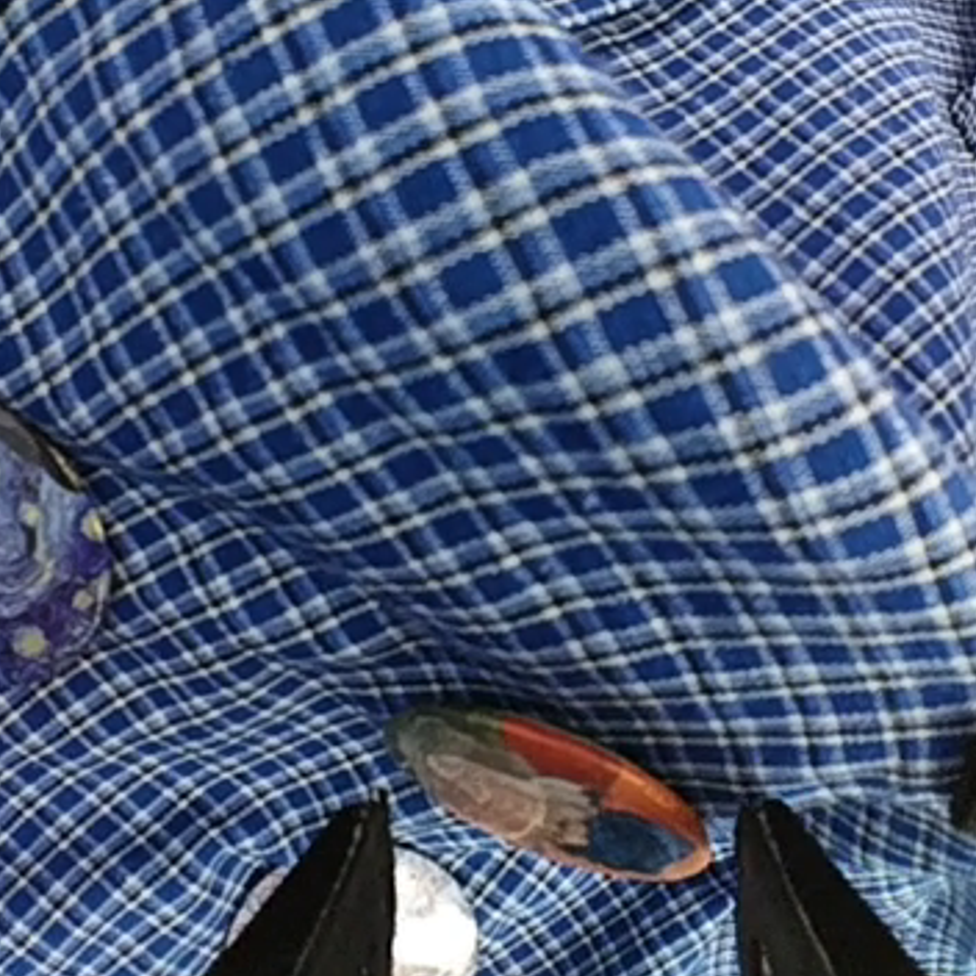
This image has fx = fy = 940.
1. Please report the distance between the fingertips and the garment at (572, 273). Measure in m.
0.06 m.
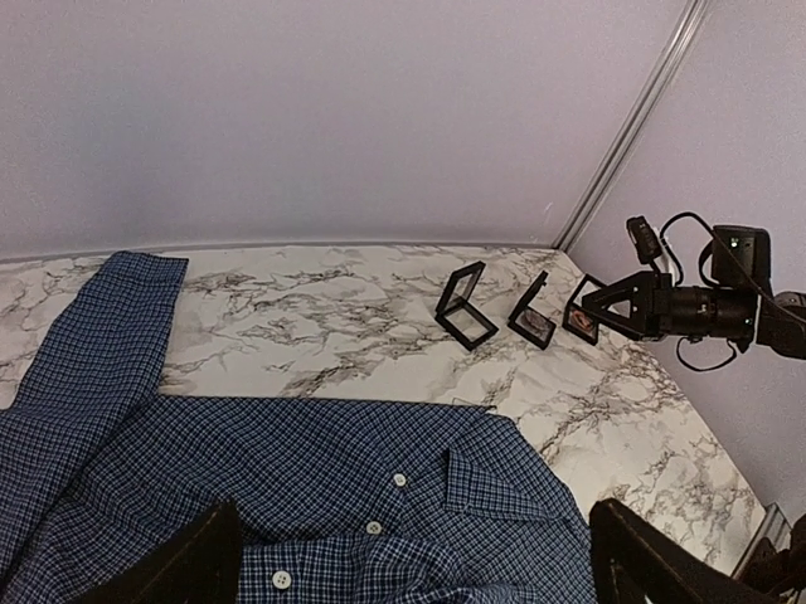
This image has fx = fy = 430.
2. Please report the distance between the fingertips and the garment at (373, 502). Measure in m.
0.27 m.
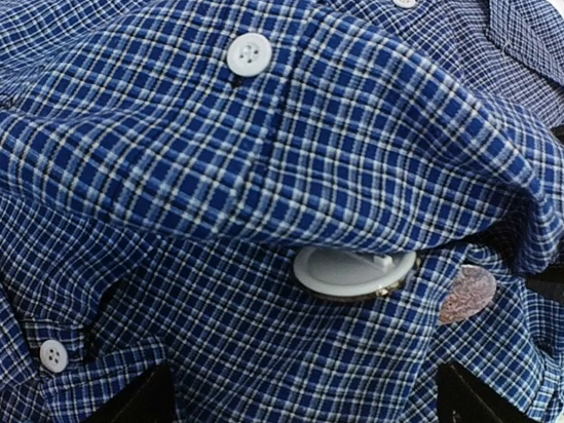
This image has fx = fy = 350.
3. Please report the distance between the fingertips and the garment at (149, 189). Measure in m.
0.07 m.
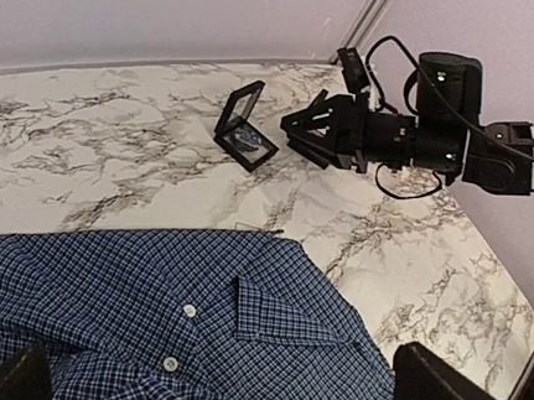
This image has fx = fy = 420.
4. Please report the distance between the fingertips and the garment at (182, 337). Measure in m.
0.26 m.
